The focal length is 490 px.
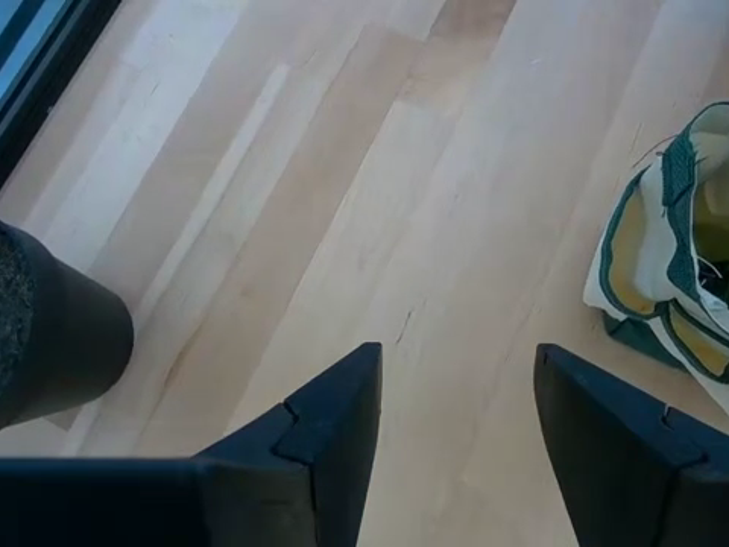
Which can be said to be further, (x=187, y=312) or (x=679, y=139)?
(x=187, y=312)

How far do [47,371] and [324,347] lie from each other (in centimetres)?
14.3

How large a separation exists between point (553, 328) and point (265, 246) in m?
0.191

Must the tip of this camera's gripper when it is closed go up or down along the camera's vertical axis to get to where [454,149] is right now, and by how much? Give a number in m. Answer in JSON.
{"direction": "up", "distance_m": 0.102}

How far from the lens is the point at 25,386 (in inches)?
9.84

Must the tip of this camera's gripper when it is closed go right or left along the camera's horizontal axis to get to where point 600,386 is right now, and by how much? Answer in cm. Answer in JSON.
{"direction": "right", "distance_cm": 1.9}

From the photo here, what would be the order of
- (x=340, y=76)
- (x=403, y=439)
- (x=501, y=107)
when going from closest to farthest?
(x=403, y=439) → (x=501, y=107) → (x=340, y=76)

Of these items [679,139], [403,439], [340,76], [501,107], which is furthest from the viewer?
[340,76]

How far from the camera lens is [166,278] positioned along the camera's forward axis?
1.122 ft

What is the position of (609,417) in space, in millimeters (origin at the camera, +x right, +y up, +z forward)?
(36, -21, 69)

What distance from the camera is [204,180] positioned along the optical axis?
0.354 meters

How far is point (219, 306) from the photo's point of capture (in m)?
0.330

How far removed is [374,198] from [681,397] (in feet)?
0.723

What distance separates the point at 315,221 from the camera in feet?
1.084

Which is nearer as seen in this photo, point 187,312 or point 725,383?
point 725,383

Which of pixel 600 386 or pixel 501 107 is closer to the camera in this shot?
pixel 600 386

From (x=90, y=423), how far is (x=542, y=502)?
0.930ft

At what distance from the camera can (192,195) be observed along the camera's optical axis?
353 millimetres

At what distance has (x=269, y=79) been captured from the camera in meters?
0.363

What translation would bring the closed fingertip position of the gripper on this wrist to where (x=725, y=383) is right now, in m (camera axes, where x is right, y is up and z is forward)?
(0.119, -0.022, 0.068)

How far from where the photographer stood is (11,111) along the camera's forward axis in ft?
1.239

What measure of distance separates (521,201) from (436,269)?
0.070 metres

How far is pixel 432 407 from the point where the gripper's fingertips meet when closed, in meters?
0.191

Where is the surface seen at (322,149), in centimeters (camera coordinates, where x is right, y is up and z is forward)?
(-2.8, 8.5, 34.2)

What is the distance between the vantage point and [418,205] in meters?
0.319

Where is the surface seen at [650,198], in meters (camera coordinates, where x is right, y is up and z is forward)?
(0.110, 0.029, 0.179)

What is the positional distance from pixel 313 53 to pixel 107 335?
0.234m
